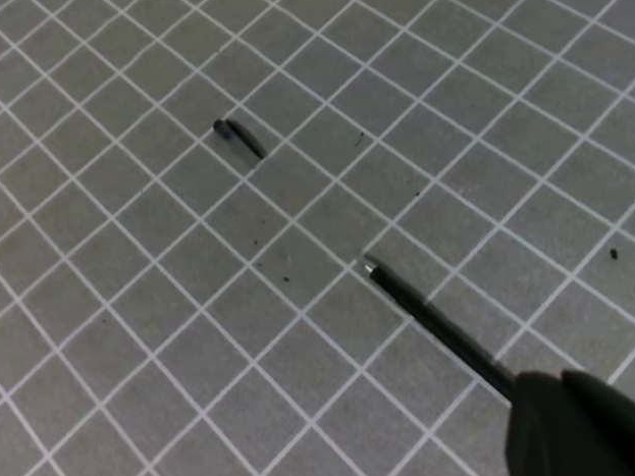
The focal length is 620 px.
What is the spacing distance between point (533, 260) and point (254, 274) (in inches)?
6.38

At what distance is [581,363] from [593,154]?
0.420 ft

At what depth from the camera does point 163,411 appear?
0.348 m

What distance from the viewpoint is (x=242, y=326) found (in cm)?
36.3

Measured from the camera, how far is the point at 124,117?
0.444m

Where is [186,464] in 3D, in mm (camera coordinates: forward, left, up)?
(334, 71, -123)

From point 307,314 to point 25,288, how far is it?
0.184 meters

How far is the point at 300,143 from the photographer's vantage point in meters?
0.414

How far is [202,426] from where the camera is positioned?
0.341 metres

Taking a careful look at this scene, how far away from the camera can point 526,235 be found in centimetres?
36.1

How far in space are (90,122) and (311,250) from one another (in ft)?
0.640

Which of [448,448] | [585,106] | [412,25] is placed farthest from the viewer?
[412,25]

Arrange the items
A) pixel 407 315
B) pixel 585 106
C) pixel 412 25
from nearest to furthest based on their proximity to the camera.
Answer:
pixel 407 315
pixel 585 106
pixel 412 25

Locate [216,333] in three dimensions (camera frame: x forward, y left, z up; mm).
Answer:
(363, 60, -57)

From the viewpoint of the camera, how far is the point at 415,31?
0.438 m

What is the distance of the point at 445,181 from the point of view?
0.384m

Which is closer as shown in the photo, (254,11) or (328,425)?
(328,425)

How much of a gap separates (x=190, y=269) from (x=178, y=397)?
79 millimetres

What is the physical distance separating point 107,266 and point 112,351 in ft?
0.186

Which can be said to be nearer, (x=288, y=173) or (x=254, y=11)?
(x=288, y=173)

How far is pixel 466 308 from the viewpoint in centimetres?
34.8

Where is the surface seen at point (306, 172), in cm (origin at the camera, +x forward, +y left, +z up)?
(40.4, 0.7, 4.2)

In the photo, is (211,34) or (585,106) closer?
(585,106)
